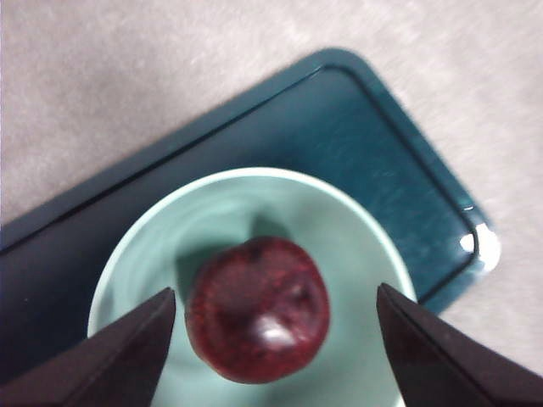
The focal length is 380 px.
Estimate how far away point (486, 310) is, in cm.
22.2
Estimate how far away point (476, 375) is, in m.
0.07
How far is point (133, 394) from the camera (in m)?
0.10
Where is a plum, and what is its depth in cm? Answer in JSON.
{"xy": [257, 309], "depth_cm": 14.9}
